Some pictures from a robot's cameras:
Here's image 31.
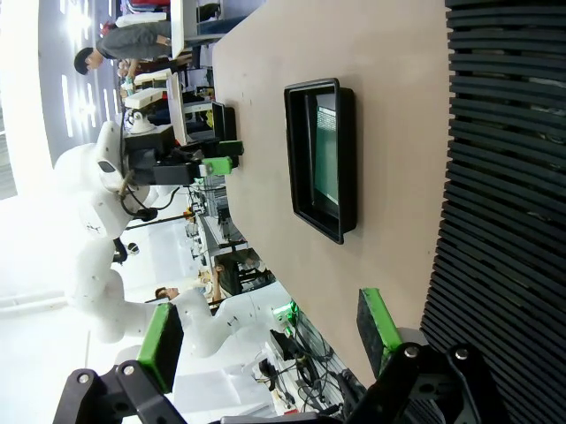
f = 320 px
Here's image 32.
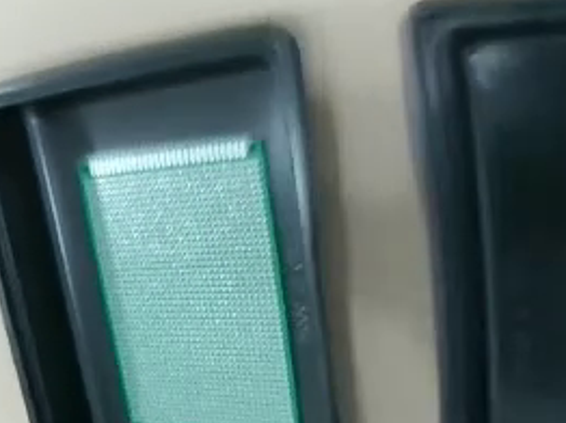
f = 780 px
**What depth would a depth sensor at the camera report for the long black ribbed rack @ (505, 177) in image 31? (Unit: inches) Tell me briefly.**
Maybe 6.9 in.

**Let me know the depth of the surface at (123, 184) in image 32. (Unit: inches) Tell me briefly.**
11.7 in or so.

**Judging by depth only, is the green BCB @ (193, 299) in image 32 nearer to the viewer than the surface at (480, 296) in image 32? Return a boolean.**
False

